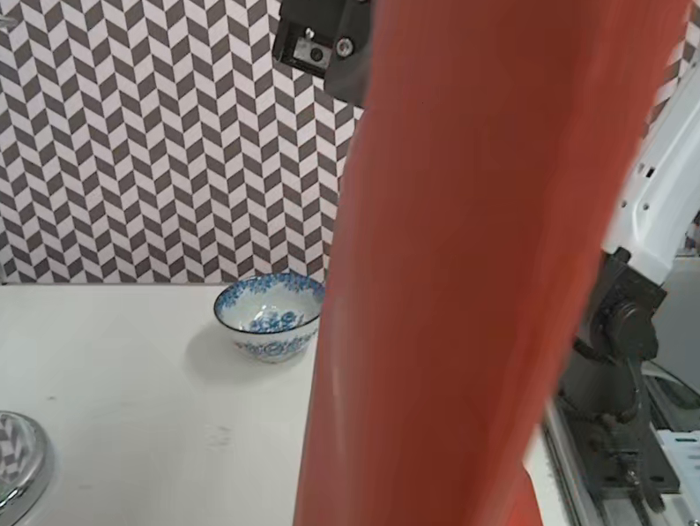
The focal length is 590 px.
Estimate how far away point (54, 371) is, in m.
0.603
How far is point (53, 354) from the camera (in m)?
0.627
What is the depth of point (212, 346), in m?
0.629
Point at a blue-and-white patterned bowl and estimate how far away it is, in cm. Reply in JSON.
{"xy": [269, 306], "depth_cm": 64.9}
